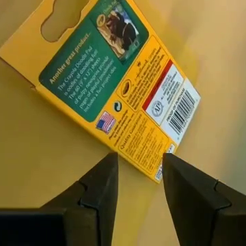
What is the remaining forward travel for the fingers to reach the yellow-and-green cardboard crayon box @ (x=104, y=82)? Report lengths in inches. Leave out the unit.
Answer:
0.8
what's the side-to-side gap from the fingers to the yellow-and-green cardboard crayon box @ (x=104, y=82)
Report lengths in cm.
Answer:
left by 1.8
